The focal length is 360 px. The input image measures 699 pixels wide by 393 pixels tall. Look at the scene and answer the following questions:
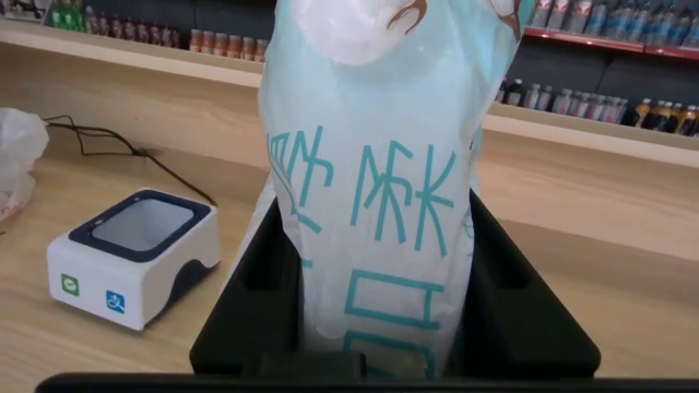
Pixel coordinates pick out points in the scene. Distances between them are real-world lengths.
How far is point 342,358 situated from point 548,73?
205.6cm

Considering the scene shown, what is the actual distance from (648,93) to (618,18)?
43.4cm

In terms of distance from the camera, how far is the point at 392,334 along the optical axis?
7.5 centimetres

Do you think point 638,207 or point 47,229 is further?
point 638,207

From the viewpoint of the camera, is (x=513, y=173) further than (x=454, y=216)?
Yes

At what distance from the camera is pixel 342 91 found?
7.9cm

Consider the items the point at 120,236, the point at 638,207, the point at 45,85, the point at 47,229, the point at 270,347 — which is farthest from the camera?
the point at 45,85

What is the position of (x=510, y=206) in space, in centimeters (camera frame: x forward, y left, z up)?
(53.6, -24.6, -1.4)

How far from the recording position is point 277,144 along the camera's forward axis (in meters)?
0.083

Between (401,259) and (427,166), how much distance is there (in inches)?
0.81

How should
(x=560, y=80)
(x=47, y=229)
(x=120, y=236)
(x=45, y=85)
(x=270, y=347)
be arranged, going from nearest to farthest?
(x=270, y=347) → (x=120, y=236) → (x=47, y=229) → (x=45, y=85) → (x=560, y=80)

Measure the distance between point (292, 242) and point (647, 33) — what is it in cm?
198.8

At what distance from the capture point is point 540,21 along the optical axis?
1527mm

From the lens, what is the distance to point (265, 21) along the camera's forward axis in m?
1.979

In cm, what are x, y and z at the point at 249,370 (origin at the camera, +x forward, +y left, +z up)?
(6.3, 1.7, -3.1)

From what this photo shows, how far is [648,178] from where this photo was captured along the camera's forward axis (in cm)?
47.2

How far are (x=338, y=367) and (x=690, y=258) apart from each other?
66.8 centimetres

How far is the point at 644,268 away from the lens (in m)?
0.476

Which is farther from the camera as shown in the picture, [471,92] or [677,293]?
[677,293]

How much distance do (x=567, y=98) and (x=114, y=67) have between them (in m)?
1.749

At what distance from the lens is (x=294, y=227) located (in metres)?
0.081

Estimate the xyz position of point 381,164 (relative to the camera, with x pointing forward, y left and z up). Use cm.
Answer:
(7.6, -0.7, 0.7)

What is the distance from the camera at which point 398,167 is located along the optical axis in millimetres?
76
